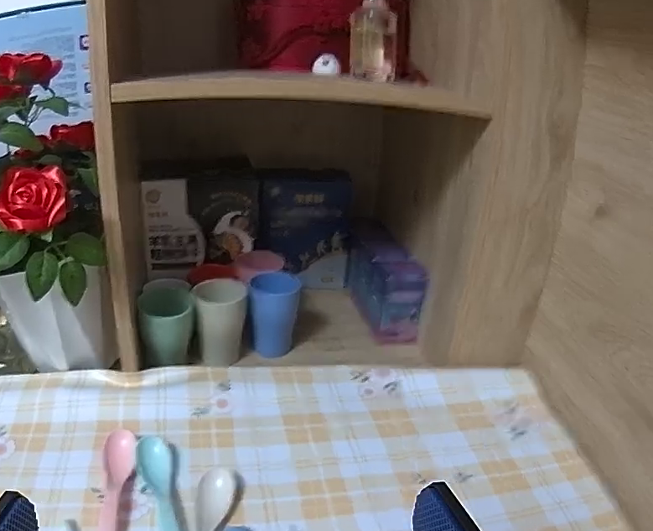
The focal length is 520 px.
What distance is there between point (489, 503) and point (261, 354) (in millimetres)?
372

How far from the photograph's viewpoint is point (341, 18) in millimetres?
653

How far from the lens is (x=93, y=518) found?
0.393 metres

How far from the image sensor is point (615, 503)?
0.483 meters

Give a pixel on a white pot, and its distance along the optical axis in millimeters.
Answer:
[54,317], 536 millimeters

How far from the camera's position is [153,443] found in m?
0.474

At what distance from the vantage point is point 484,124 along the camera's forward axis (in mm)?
577

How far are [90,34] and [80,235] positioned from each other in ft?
0.668

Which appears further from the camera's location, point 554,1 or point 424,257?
point 424,257

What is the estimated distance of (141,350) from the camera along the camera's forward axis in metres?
0.605

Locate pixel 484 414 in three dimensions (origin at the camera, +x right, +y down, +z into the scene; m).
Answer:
(0.203, 0.176, 0.609)

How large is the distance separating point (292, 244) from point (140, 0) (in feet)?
1.562

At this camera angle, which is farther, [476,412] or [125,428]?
[476,412]

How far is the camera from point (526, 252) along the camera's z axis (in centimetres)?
64.2

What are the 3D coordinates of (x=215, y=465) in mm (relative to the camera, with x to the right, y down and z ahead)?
(-108, 200, 484)

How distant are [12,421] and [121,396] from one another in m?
0.137

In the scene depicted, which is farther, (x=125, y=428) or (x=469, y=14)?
(x=469, y=14)

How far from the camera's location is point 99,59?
43.6 centimetres

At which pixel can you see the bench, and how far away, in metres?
(397,443), 0.547 metres
